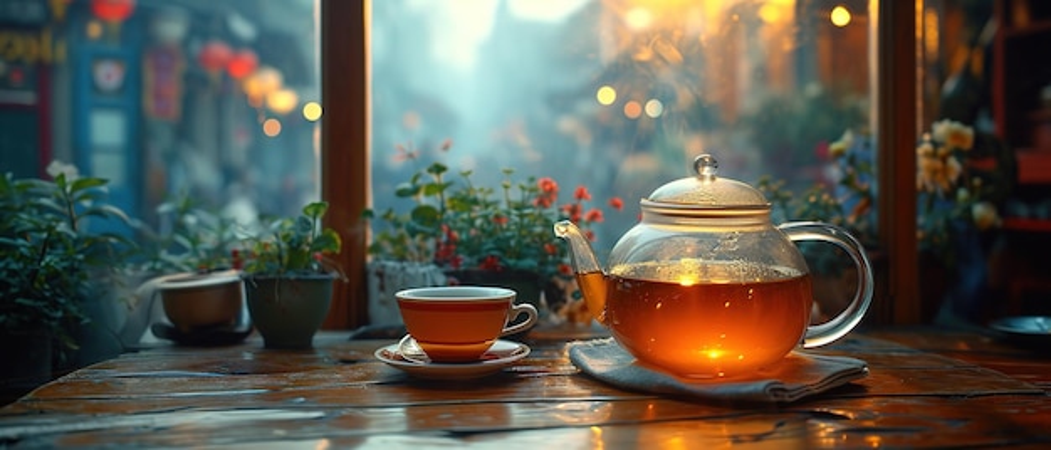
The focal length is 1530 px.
The teapot lid at 705,190 is how far from the spot at pixel 120,150 in feet? Reply in plain English. Approximately 2.4ft.
At what distance from the camera does the grey cloth napkin at 737,388 appear in feet? Reply in plain English. Close to 3.8ft.
What's the range from the camera to the orange teacup at 460,319 in feet? Reply in plain English. About 4.0ft from the camera.
From the camera, how far is the teapot lid at 705,190 in feet? Reply in plain English. 4.0ft or so.
Would you say the spot at pixel 370,113 is behind the glass teapot at 712,279, depth-wise, from the camera's view? (yes/no) yes
